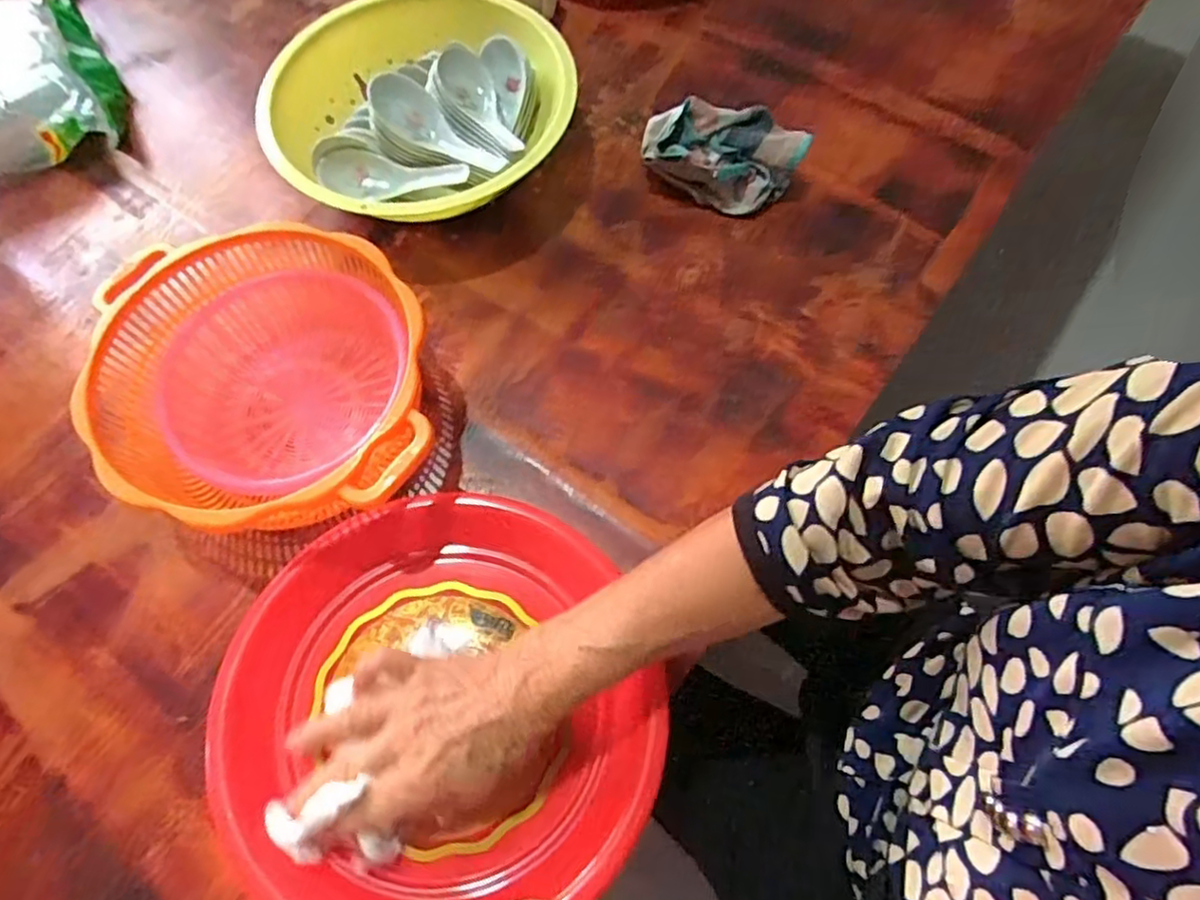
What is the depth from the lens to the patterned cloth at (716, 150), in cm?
53.8
